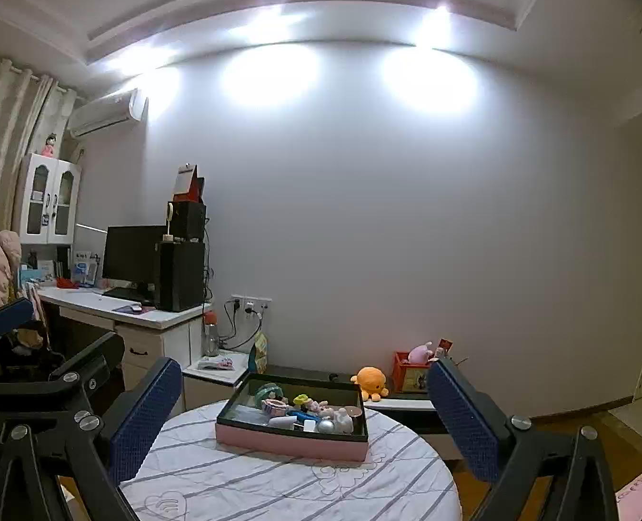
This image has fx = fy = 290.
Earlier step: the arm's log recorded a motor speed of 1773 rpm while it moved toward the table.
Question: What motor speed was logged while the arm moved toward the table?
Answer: 1773 rpm

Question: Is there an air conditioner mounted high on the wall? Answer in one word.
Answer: Yes

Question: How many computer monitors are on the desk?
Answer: One

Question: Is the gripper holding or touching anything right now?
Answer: No, the gripper fingers are open and not holding anything.

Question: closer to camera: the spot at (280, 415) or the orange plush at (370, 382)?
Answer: The closer one is the spot at (280, 415).

